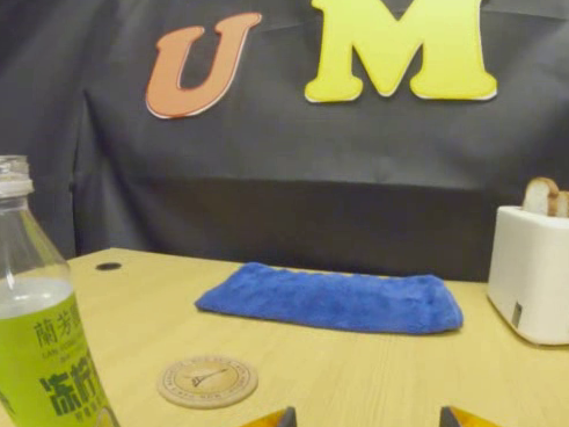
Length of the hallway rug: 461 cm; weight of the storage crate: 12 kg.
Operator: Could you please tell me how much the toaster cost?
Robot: I'm sorry, but the photo can't show what the toaster cost.
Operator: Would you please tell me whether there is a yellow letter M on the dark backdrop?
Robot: Yes, there is.
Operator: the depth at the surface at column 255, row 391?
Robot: 280 millimetres
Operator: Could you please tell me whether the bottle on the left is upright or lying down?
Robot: The bottle is standing upright.
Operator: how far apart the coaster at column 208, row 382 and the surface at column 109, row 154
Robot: 903 millimetres
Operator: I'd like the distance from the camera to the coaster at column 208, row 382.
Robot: 289 millimetres
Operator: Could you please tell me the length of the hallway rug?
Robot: It is 461 cm.
